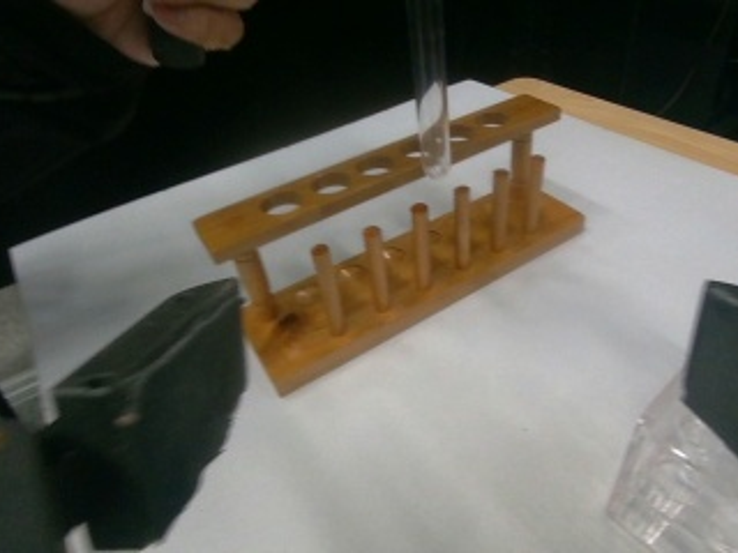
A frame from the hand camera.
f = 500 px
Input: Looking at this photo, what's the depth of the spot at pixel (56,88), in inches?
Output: The spot at pixel (56,88) sits about 10.6 inches away.
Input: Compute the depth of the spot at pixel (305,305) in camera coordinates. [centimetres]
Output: Roughly 31.4 centimetres from the viewpoint.
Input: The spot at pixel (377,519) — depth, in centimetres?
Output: 22.1 centimetres from the camera.
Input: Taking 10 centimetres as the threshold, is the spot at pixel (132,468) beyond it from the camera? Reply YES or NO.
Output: NO.
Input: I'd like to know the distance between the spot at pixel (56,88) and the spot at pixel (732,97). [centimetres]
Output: Roughly 172.9 centimetres in a straight line.
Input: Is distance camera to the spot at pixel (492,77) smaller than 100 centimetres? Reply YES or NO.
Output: NO.
